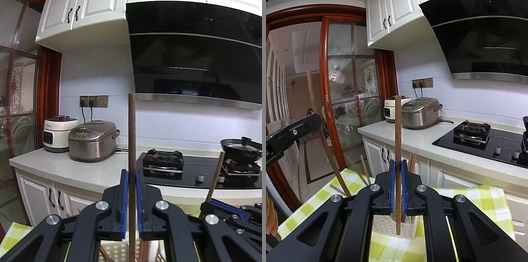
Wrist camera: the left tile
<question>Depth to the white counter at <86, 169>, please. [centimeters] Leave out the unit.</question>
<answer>79.2</answer>
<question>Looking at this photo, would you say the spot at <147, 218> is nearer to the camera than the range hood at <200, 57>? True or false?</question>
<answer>True.</answer>
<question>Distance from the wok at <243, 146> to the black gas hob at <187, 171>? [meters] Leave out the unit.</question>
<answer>0.346</answer>
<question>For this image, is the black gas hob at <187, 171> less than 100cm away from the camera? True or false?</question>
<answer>True.</answer>
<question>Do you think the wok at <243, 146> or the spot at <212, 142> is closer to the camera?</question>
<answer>wok at <243, 146></answer>
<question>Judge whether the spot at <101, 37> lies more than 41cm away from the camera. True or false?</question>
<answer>True.</answer>
